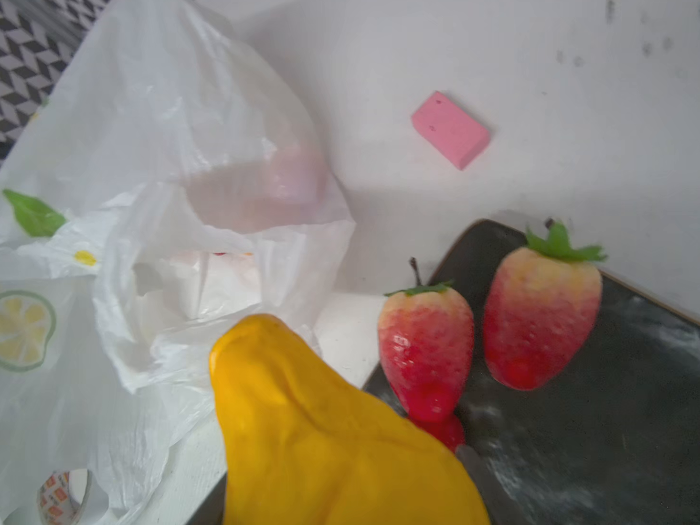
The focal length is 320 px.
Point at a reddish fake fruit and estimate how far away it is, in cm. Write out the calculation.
Location: (546, 288)
Edge pixels: (496, 379), (574, 249)
Size in pixels = sqrt((574 - 496)^2 + (379 - 249)^2) = 152 px
Physical size ≈ 7.6 cm
Distance from the camera = focal length * physical size / size in pixels = 320 * 7.6 / 152 = 16.0 cm
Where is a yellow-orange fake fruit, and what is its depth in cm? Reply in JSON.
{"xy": [345, 485], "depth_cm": 6.3}
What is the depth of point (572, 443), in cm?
17.8
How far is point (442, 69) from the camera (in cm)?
27.4
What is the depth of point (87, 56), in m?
0.222
